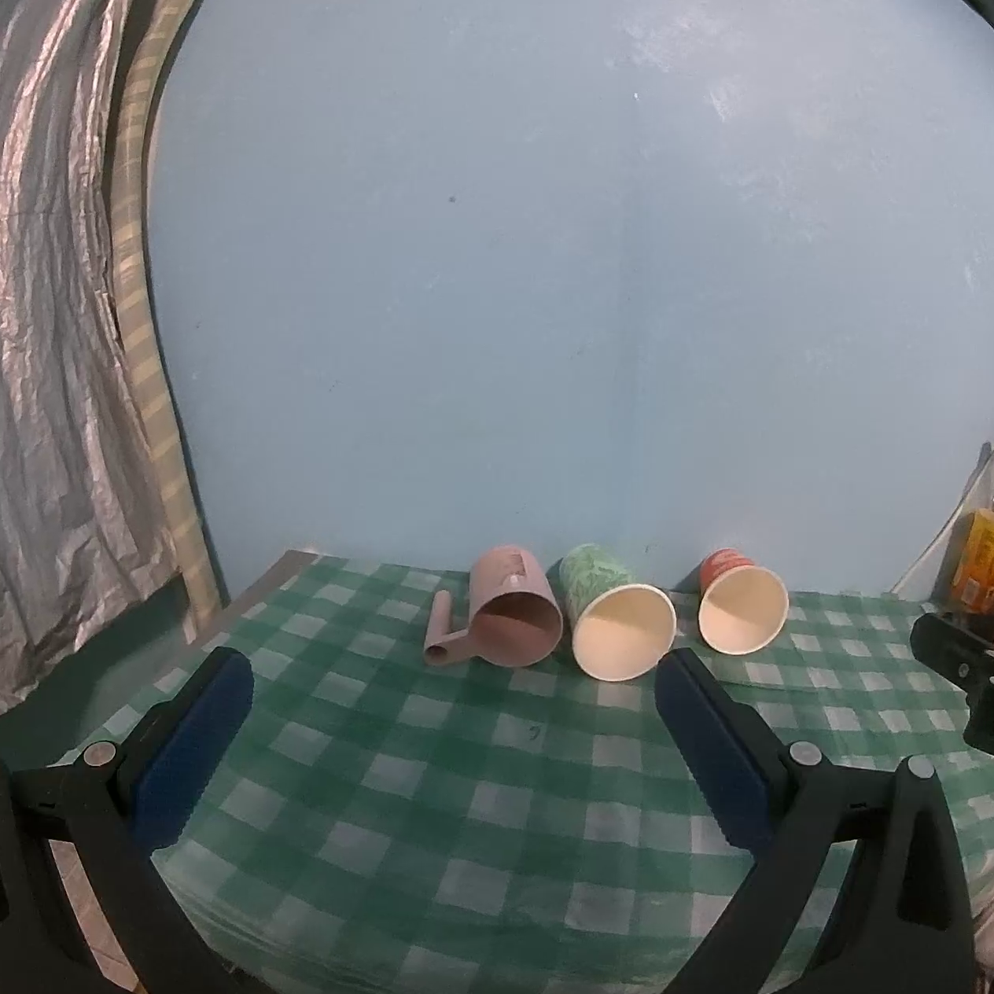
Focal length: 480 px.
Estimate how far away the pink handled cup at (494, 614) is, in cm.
41.8
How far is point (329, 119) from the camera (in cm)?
38.2
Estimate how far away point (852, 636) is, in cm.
37.7
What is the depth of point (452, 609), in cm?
43.4
